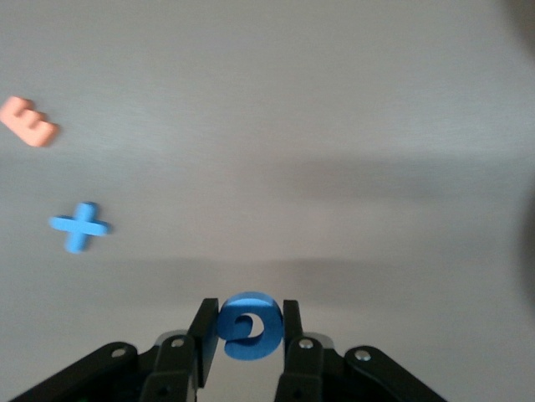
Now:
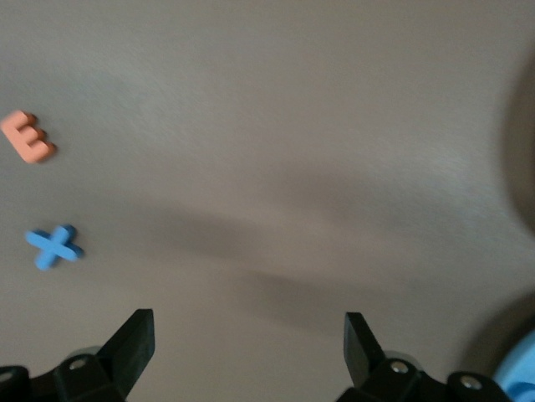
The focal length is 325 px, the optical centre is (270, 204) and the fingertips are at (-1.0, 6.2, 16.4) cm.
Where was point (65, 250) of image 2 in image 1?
[93, 227]
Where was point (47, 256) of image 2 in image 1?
[76, 237]
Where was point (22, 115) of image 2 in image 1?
[18, 100]
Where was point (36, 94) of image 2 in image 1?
[28, 79]
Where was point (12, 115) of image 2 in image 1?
[7, 103]
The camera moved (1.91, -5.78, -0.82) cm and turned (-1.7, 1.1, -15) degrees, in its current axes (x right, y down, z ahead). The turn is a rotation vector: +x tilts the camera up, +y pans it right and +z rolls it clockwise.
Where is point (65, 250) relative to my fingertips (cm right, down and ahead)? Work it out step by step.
Match in image 1: (93, 227)
Lens distortion: small
Without the rotation = (93, 227) rotated by (1.7, -1.1, 15) degrees = (86, 170)
Disparity in y = 170 − 250 = -80 px
Pixels from centre = 170 − 204 = -34 px
Depth = (focal length × move down − pixels from centre × move ahead) ÷ disparity = (325 × (-5.78) − (-34) × (-0.82)) ÷ (-80) = (-1878.5 − 27.88) ÷ (-80) = -1906.38 ÷ (-80) = 23.8 cm
Right of the camera = (x − centre x) × depth ÷ focal length = (65 − 270) × 23.8 ÷ 325 = -15.0 cm
Down from the camera = (y − centre y) × depth ÷ focal length = (250 − 204) × 23.8 ÷ 325 = 3.4 cm
Offset = (right, down, depth) − fingertips = (-15.0, 3.4, 23.8) − (-1.0, 6.2, 16.4) = (-14.0, -2.8, 7.4) cm
If I closed now, would that point be between the fingertips? no
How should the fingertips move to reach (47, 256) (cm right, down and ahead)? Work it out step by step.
Match in image 1: (76, 237)
Lens distortion: small
Without the rotation = (76, 237) rotated by (1.7, -1.1, 15) degrees = (67, 175)
Disparity in y = 175 − 256 = -81 px
Pixels from centre = 175 − 204 = -29 px
Depth = (focal length × move down − pixels from centre × move ahead) ÷ disparity = (325 × (-5.78) − (-29) × (-0.82)) ÷ (-81) = (-1878.5 − 23.78) ÷ (-81) = -1902.28 ÷ (-81) = 23.5 cm
Right of the camera ≈ -16.3 cm
Down from the camera ≈ 3.8 cm
Offset = (right, down, depth) − fingertips = (-16.3, 3.8, 23.5) − (-1.0, 6.2, 16.4) = (-15.3, -2.4, 7.1) cm
If I closed now, would that point be between the fingertips? no
